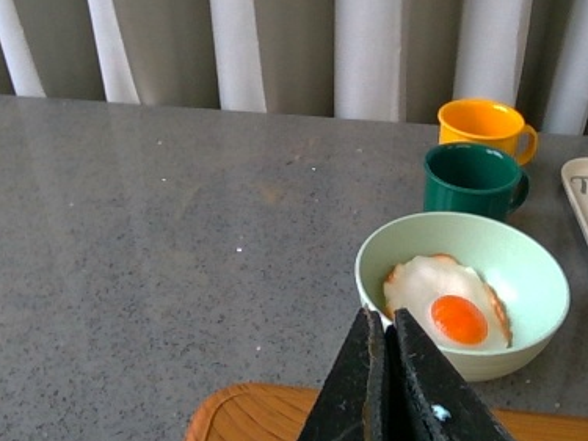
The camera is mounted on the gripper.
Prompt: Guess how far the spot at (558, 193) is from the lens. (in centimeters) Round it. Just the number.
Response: 55

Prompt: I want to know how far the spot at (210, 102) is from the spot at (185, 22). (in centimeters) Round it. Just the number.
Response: 10

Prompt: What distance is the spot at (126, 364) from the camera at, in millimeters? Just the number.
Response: 396

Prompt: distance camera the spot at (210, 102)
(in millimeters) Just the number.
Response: 731

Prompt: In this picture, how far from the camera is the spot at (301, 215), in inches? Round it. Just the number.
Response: 21

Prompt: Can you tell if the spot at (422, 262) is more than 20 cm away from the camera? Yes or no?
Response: yes

